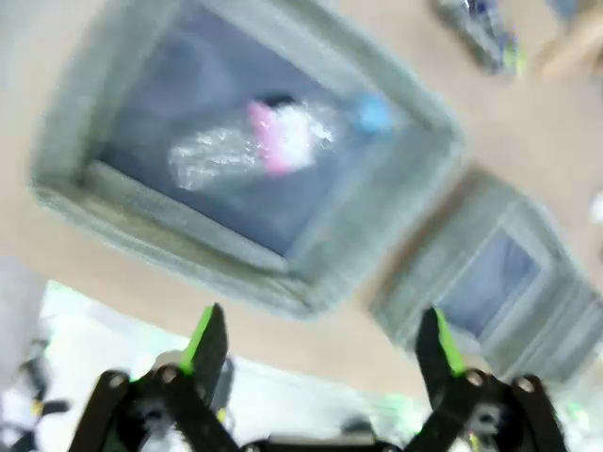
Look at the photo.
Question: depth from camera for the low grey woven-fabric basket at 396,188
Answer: Roughly 32.0 centimetres

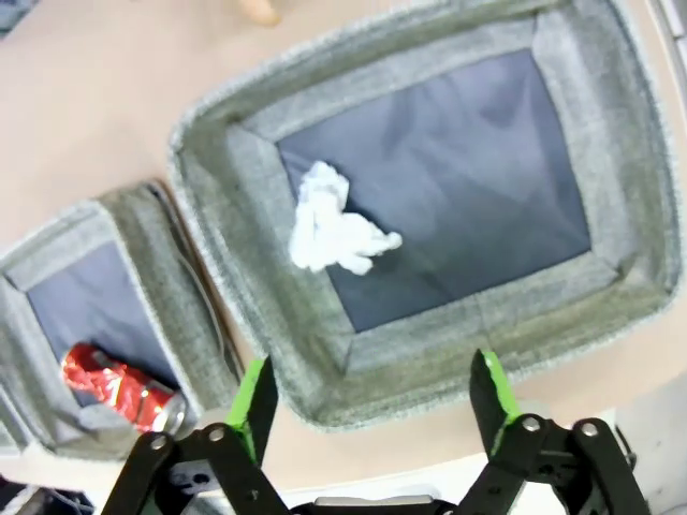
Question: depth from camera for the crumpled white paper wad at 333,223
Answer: Roughly 27.3 centimetres

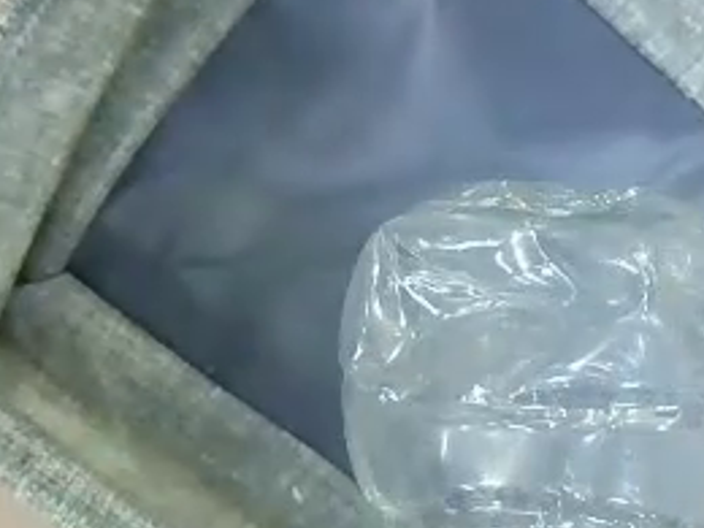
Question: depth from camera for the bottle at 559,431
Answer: Roughly 11.8 centimetres

